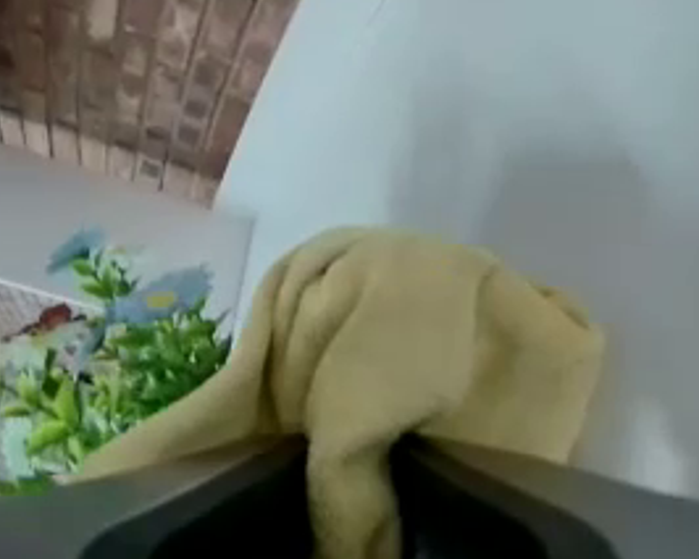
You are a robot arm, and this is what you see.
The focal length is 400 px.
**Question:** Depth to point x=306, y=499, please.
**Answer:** 9.9 cm.

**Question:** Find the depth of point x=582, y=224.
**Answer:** 13.9 cm.

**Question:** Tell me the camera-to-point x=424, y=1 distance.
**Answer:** 27.6 cm.

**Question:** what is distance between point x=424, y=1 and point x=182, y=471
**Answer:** 34.7 cm.

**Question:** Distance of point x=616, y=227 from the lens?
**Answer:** 12.6 cm.

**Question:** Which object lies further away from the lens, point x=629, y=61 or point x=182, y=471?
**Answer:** Point x=629, y=61.

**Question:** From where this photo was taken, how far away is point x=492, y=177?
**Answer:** 18.5 cm.

